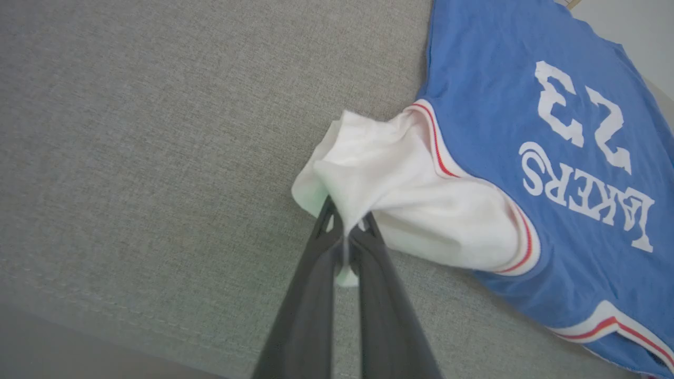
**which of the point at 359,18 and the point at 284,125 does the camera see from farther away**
point at 359,18

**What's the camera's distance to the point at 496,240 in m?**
0.11

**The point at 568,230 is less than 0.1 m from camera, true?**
No.

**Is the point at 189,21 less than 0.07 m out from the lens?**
No.

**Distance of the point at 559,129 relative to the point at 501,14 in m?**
0.13

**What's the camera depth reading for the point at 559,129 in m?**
0.21

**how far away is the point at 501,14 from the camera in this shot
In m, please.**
0.25

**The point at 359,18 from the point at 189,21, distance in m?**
0.12

